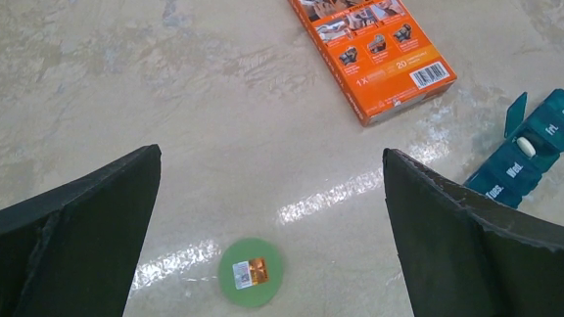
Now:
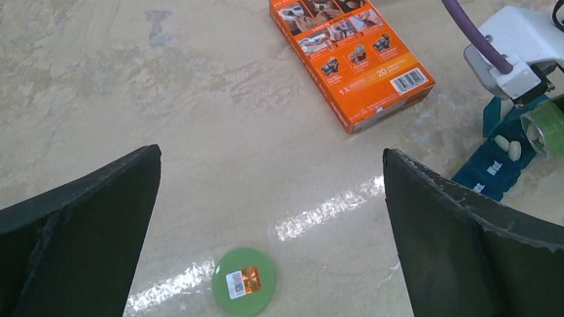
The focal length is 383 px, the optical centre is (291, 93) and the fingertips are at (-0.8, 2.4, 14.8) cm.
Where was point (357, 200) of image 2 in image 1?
[370, 195]
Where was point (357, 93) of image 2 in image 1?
[375, 85]
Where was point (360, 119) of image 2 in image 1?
[377, 112]
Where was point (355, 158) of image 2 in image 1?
[370, 151]
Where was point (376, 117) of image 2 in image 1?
[393, 111]
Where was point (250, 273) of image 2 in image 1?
[257, 264]
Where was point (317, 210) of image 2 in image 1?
[328, 204]
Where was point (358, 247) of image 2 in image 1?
[368, 243]
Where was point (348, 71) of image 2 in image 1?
[366, 62]
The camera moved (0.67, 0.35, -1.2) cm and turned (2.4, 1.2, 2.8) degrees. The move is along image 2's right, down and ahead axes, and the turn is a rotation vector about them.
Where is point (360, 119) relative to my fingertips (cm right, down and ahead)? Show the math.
Match in image 1: (377, 112)
Lens distortion: small
Without the rotation = (377, 112) rotated by (-2.4, -1.2, -2.8) degrees = (370, 124)
Parallax in x = 370 - 360 = 10 px
Pixels from centre = 370 - 291 = 79 px
Depth = (focal length * move right - pixels from centre * move ahead) / parallax = (383 * 0.67 - 79 * (-1.2)) / 10 = (256.61 - (-94.8)) / 10 = 351.41 / 10 = 35.1 cm
Right of the camera = (x - centre x) * depth / focal length = (360 - 291) * 35.1 / 383 = 6.3 cm
Down from the camera = (y - centre y) * depth / focal length = (119 - 93) * 35.1 / 383 = 2.4 cm
From the fingertips = (right, down, depth) - fingertips = (6.3, 2.4, 35.1) - (-0.8, 2.4, 14.8) = (7.1, 0.0, 20.3) cm
Between the fingers? no
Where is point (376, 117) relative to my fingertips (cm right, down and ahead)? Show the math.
Match in image 1: (393, 111)
Lens distortion: small
Without the rotation = (393, 111) rotated by (-2.4, -1.2, -2.8) degrees = (386, 122)
Parallax in x = 386 - 376 = 10 px
Pixels from centre = 386 - 291 = 95 px
Depth = (focal length * move right - pixels from centre * move ahead) / parallax = (383 * 0.67 - 95 * (-1.2)) / 10 = (256.61 - (-114)) / 10 = 370.61 / 10 = 37.1 cm
Right of the camera = (x - centre x) * depth / focal length = (376 - 291) * 37.1 / 383 = 8.2 cm
Down from the camera = (y - centre y) * depth / focal length = (117 - 93) * 37.1 / 383 = 2.3 cm
From the fingertips = (right, down, depth) - fingertips = (8.2, 2.3, 37.1) - (-0.8, 2.4, 14.8) = (9.0, -0.1, 22.3) cm
Between the fingers? no
